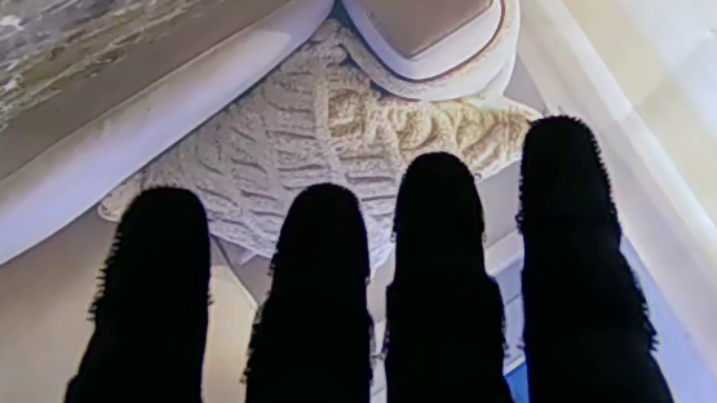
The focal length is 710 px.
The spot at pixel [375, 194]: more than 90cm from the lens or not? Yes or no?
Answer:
no
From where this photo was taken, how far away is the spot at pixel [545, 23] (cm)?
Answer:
roughly 48.6cm
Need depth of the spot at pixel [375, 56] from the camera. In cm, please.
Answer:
roughly 49.8cm
